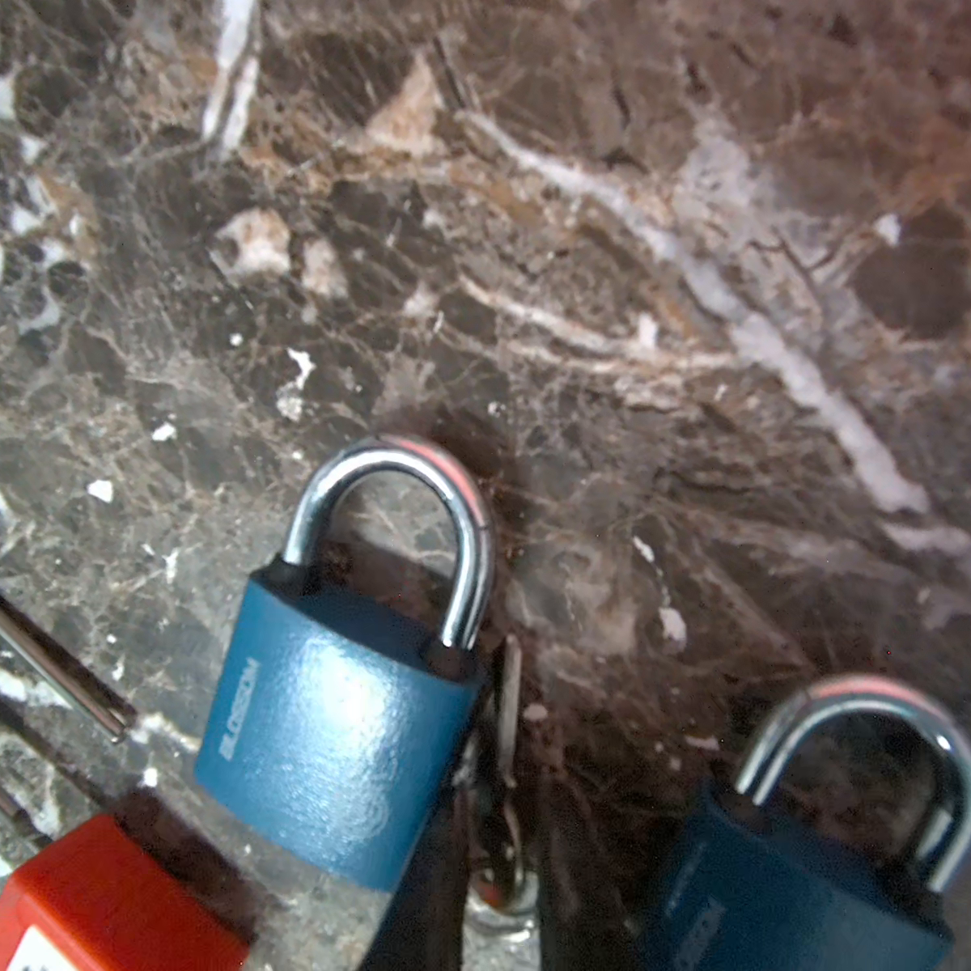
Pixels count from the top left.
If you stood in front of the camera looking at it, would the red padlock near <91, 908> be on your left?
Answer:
no
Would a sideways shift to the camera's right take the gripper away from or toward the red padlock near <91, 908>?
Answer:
away from
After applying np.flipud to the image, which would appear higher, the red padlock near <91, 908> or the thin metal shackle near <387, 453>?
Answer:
the red padlock
